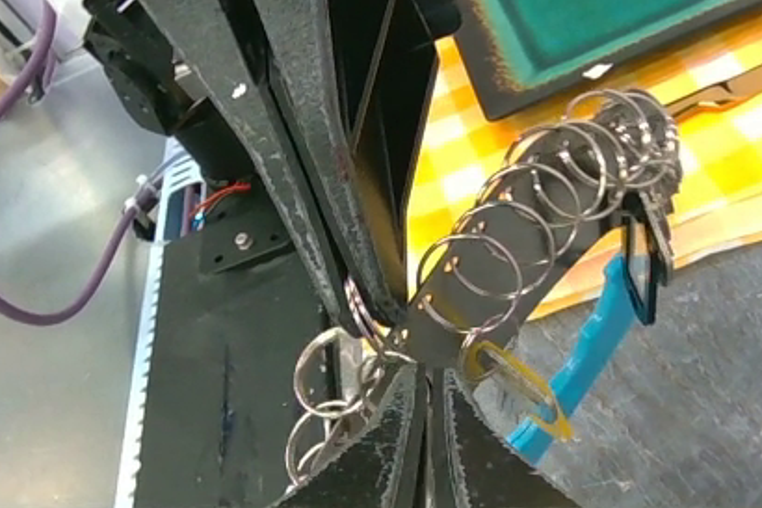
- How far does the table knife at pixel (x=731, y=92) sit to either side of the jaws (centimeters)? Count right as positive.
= +16.2
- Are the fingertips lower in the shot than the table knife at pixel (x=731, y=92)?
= yes
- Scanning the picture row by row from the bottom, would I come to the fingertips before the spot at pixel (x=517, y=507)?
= no
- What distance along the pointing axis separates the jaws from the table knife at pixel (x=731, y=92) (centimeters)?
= 25.3
